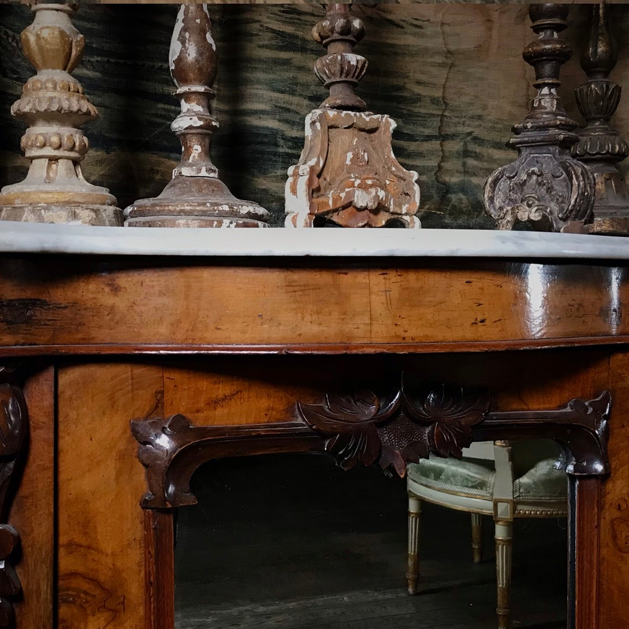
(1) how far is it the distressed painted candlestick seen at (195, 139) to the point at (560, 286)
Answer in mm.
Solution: Approx. 391 mm.
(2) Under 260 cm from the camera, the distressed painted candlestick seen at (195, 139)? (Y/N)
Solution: Y.
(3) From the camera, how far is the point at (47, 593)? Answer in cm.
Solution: Approx. 115.3 cm.
